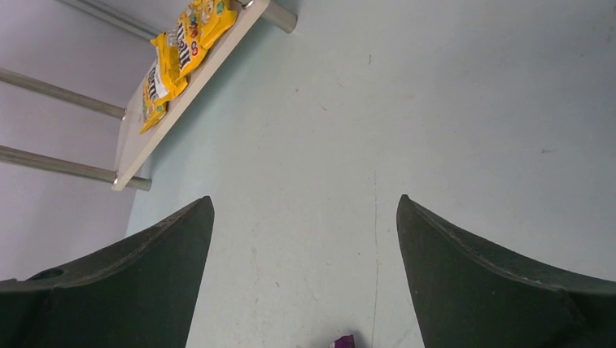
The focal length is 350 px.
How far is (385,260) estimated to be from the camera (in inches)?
10.45

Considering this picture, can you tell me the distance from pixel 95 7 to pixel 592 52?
35.54 inches

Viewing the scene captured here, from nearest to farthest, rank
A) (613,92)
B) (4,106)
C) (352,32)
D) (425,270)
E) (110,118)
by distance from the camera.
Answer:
(425,270), (613,92), (352,32), (4,106), (110,118)

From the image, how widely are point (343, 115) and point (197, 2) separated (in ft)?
1.02

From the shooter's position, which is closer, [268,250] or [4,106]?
[268,250]

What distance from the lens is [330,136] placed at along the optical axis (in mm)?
343

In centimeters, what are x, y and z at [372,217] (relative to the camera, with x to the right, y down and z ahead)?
(5.2, 3.5, 28.4)

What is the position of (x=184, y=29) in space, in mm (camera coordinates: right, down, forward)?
(-169, -198, 473)

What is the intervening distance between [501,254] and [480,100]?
18.0 cm

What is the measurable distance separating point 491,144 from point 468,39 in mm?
85

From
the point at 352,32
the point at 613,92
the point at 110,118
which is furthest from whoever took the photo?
the point at 110,118

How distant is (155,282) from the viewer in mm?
91

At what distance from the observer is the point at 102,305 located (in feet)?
0.22

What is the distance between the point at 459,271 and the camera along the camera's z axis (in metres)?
0.09

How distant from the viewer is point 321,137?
35.2 cm

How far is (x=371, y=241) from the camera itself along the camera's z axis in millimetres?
278

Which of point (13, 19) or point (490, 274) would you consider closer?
point (490, 274)

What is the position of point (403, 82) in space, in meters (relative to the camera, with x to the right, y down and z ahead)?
(0.080, -0.077, 0.291)

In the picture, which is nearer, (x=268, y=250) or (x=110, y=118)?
(x=268, y=250)

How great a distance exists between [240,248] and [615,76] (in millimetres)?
363

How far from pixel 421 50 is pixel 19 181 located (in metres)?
0.80

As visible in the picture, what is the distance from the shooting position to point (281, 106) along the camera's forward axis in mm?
419

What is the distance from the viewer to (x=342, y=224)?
306 mm
